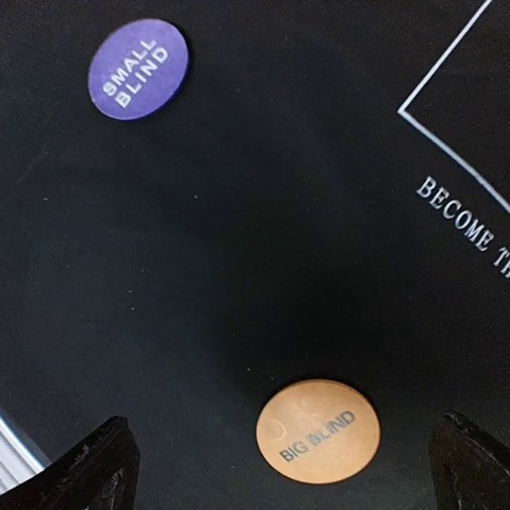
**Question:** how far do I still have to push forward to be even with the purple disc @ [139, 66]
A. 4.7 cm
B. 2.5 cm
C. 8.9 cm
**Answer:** C.

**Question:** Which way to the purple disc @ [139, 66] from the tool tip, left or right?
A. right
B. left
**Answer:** B.

